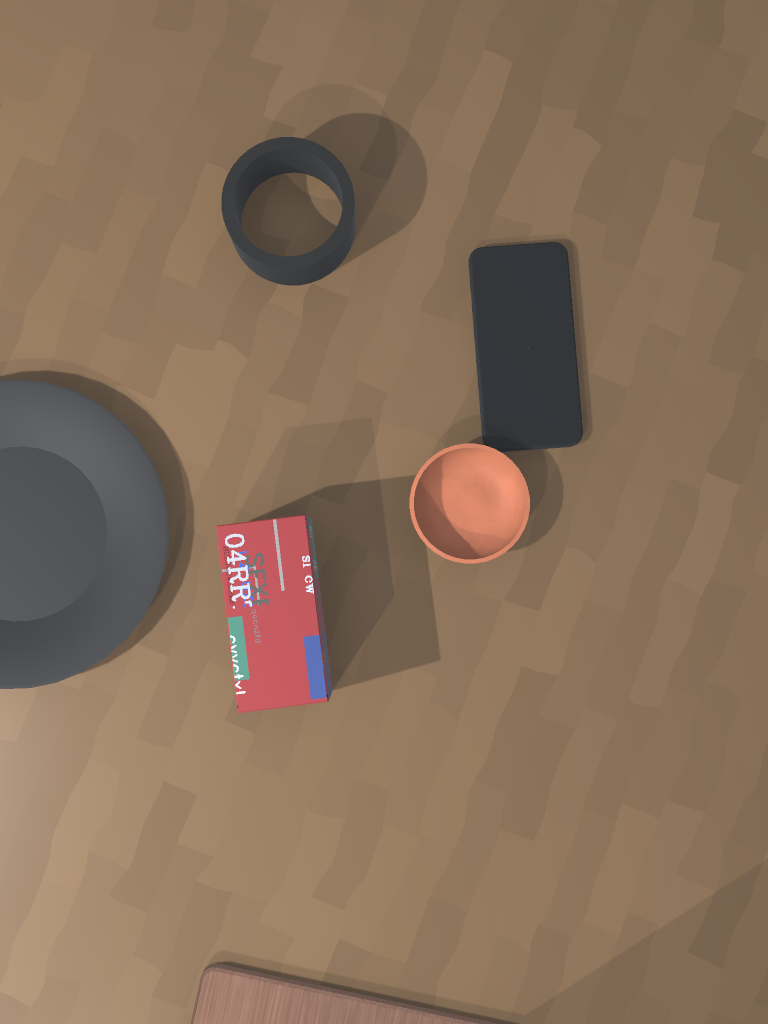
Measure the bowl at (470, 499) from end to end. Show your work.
True size: about 8.5 cm
Edges: (470, 444), (470, 563)
Size in the image = 563 - 444 = 119 px
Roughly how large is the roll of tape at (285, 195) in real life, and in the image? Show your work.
True size: about 10.1 cm
Edges: (264, 142), (318, 279)
Size in the image = sqrt((318 - 264)^2 + (279 - 142)^2) = 147 px
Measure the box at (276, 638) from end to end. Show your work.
True size: about 12.3 cm
Edges: (263, 520), (285, 706)
Size in the image = sqrt((285 - 263)^2 + (706 - 520)^2) = 187 px
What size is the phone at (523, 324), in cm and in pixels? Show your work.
True size: about 15.1 cm
Edges: (517, 244), (533, 449)
Size in the image = sqrt((533 - 517)^2 + (449 - 244)^2) = 206 px
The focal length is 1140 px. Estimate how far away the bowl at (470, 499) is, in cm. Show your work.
Depth = focal length * true size / size in the image = 1140 * 8.5 / 119 = 81.4 cm
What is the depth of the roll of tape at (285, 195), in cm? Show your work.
Depth = focal length * true size / size in the image = 1140 * 10.1 / 147 = 78.3 cm
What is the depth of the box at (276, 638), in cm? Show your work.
Depth = focal length * true size / size in the image = 1140 * 12.3 / 187 = 75.0 cm
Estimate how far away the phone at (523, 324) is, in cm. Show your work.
Depth = focal length * true size / size in the image = 1140 * 15.1 / 206 = 83.6 cm
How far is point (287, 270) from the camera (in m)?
0.80
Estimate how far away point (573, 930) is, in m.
0.82
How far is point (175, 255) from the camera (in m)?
0.84
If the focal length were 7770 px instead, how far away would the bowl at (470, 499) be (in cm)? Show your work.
Depth = focal length * true size / size in the image = 7770 * 8.5 / 119 = 555.0 cm
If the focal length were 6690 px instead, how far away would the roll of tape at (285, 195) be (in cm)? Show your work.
Depth = focal length * true size / size in the image = 6690 * 10.1 / 147 = 459.7 cm
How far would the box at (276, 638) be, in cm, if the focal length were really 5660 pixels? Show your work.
Depth = focal length * true size / size in the image = 5660 * 12.3 / 187 = 372.3 cm
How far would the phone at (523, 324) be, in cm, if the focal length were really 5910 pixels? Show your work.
Depth = focal length * true size / size in the image = 5910 * 15.1 / 206 = 433.2 cm
